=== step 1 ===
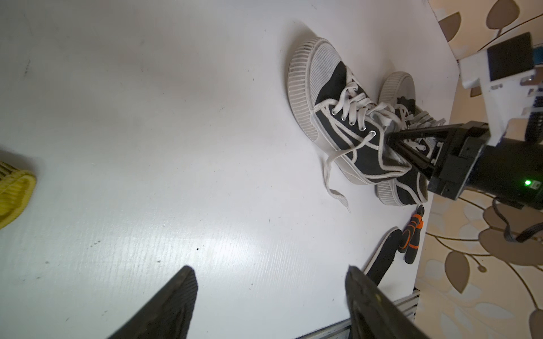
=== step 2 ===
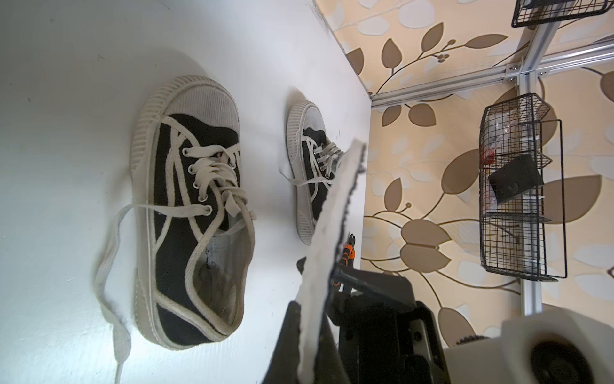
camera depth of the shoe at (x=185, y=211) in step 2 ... 7 inches.
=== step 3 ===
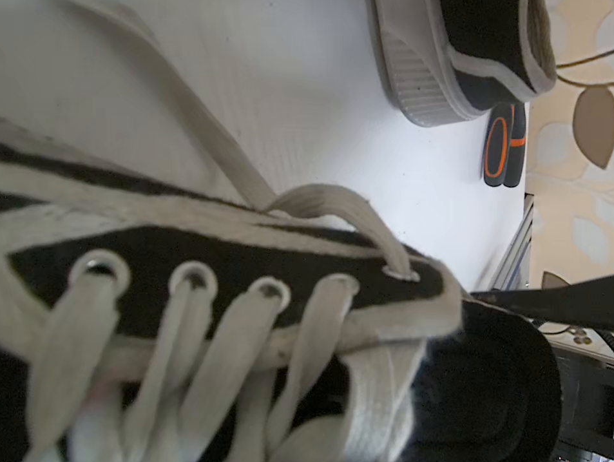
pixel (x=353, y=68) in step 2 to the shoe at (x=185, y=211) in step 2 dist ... 25 inches.
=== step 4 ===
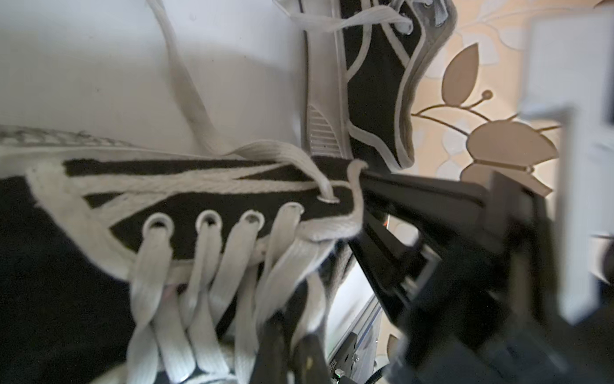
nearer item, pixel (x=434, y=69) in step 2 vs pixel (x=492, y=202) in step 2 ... Pixel (x=492, y=202) in step 2.
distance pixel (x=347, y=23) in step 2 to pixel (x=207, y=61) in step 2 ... 16 inches.
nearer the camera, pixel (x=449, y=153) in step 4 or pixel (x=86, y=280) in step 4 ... Pixel (x=86, y=280) in step 4.
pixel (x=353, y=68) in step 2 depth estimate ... 25 inches.
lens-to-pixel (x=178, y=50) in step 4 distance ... 5 inches.
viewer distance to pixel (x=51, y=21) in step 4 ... 3 inches.
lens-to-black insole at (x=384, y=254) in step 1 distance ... 17 inches.
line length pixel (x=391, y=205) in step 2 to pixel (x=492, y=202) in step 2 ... 11 inches.
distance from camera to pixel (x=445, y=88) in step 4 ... 23 inches.
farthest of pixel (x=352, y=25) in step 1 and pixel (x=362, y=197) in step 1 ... Pixel (x=362, y=197) in step 1.
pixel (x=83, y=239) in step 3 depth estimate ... 4 inches.
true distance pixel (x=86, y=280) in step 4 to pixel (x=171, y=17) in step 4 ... 4 inches.
